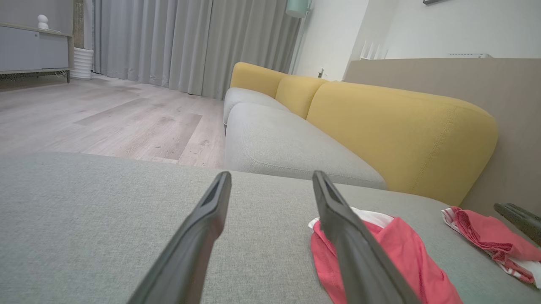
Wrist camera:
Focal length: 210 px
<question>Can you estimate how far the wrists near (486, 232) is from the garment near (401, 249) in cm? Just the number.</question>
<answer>28.3</answer>
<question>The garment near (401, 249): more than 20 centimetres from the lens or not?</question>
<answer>yep</answer>
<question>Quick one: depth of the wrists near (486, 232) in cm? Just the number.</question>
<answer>37.1</answer>
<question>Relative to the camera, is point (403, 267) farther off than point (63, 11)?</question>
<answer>nope</answer>
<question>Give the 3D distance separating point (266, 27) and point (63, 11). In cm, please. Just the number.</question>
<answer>247.5</answer>
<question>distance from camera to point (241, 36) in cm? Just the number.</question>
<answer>313.3</answer>
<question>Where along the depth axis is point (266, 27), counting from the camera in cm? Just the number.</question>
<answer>314.5</answer>
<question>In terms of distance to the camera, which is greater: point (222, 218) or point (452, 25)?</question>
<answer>point (452, 25)</answer>
